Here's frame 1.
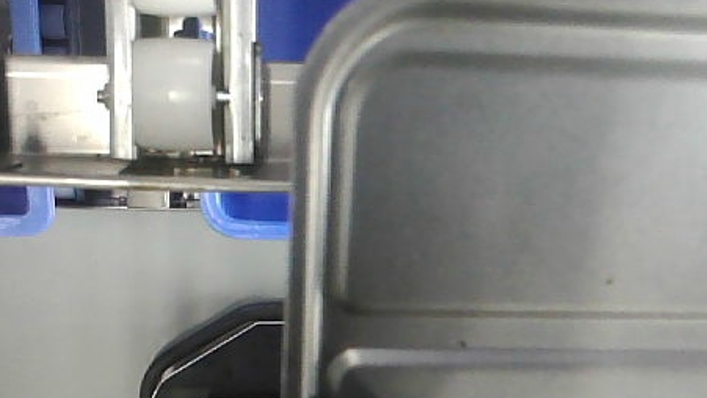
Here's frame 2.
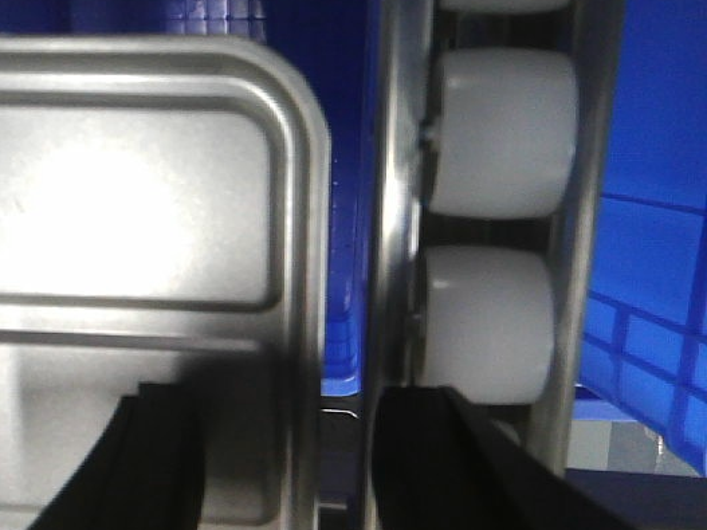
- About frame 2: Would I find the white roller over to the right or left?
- Right.
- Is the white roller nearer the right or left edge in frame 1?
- Left.
